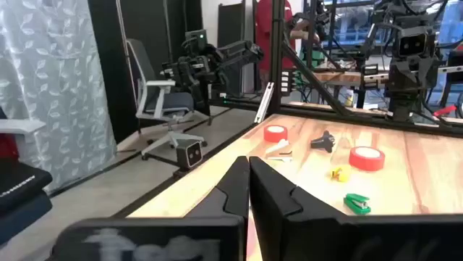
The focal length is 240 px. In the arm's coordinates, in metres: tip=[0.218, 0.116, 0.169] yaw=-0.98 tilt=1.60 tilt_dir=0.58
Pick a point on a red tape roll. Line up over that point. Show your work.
Red tape roll: at (367, 158)
Spot straight below the gripper: below the image
Error right in the image ≈ 0.242 m
Error up in the image ≈ 0.310 m
Image right, in the arm's axes = (cos(yaw), sin(yaw)) = (cos(-0.98), sin(-0.98)) = (0.557, -0.830)
Image up, in the arm's axes = (-sin(yaw), cos(yaw)) = (0.830, 0.557)
Move = error right × image right + error up × image up = 0.242 × (0.557, -0.830) + 0.310 × (0.830, 0.557) = (0.392, -0.028) m
New position = tip + move = (0.218, 0.116) + (0.392, -0.028) = (0.610, 0.088) m
Distance to move = √(0.392² + (-0.028)²) = 0.393 m
Already lined up (within 0.02 m)? 0.393 ≥ 0.02, so no
